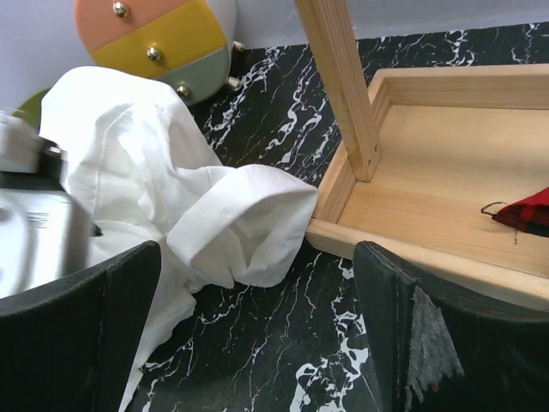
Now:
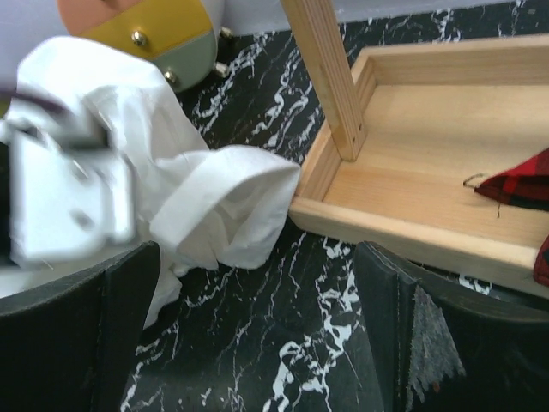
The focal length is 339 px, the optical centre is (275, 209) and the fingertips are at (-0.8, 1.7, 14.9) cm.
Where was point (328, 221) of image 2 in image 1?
[344, 244]
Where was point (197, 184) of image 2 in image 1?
[217, 197]
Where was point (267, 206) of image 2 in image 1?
[285, 228]
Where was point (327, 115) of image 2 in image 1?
[344, 137]
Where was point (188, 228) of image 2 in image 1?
[203, 242]
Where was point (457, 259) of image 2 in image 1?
[476, 287]
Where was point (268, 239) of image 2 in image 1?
[285, 261]
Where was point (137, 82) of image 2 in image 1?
[153, 100]
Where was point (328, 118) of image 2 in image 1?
[344, 140]
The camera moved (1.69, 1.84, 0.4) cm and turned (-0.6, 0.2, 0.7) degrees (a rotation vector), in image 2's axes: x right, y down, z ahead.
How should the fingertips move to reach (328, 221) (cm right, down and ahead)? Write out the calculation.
Same point in image 1: (344, 244)
Lens distortion: small
Without the rotation = (344, 244) rotated by (0.6, -0.2, -0.7) degrees = (343, 240)
Disparity in y = 240 - 221 = 19 px
Pixels from centre = 240 - 209 = 31 px
Depth = (focal length · move down - pixels from centre · move ahead) / disparity = (339 · 1.84 - 31 · 0.4) / 19 = (623.76 - 12.4) / 19 = 611.36 / 19 = 32.2 cm
Right of the camera = (x - centre x) · depth / focal length = (328 - 275) · 32.2 / 339 = 5.0 cm
Down from the camera = (y - centre y) · depth / focal length = (221 - 209) · 32.2 / 339 = 1.1 cm
From the fingertips = (right, down, depth) - fingertips = (5.0, 1.1, 32.2) - (-0.8, 1.7, 14.9) = (5.8, -0.6, 17.3) cm
Between the fingers? no
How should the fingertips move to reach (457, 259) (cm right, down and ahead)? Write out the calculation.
Same point in image 1: (476, 287)
Lens distortion: small
Without the rotation = (476, 287) rotated by (0.6, -0.2, -0.7) degrees = (475, 281)
Disparity in y = 281 - 259 = 22 px
Pixels from centre = 281 - 209 = 72 px
Depth = (focal length · move down - pixels from centre · move ahead) / disparity = (339 · 1.84 - 72 · 0.4) / 22 = (623.76 - 28.8) / 22 = 594.96 / 22 = 27.0 cm
Right of the camera ≈ 14.7 cm
Down from the camera ≈ 4.1 cm
From the fingertips = (right, down, depth) - fingertips = (14.7, 4.1, 27.0) - (-0.8, 1.7, 14.9) = (15.5, 2.4, 12.1) cm
Between the fingers? no
